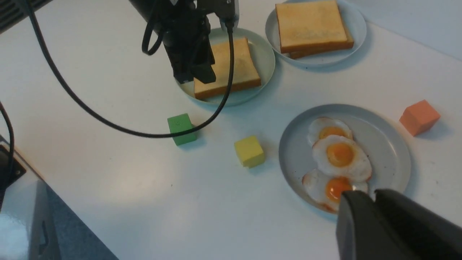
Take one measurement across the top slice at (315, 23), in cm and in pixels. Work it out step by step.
Physical size ≈ 11.3 cm
Endpoints: (278, 28), (342, 21)
Size in pixels = √((342 - 278)² + (28 - 21)²) = 64 px
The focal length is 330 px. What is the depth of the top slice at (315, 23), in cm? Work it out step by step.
Depth = focal length · physical size / size in pixels = 330 · 11.3 / 64 = 58.3 cm
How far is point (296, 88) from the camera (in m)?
0.574
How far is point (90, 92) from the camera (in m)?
0.609
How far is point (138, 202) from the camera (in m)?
0.494
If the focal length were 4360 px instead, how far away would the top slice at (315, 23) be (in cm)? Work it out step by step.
Depth = focal length · physical size / size in pixels = 4360 · 11.3 / 64 = 769.8 cm
